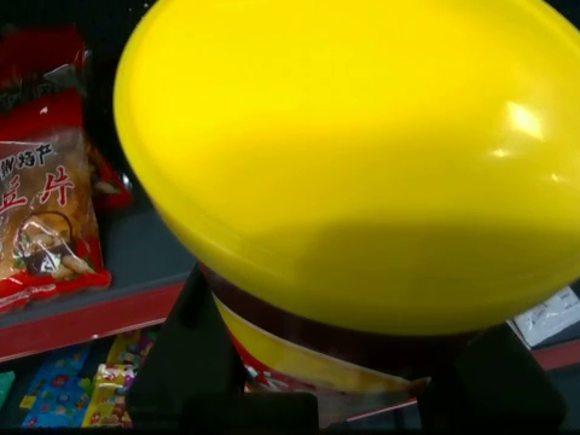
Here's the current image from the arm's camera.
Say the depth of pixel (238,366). 3.0 inches
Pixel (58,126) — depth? 20.0 inches
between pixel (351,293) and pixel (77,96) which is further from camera pixel (77,96)
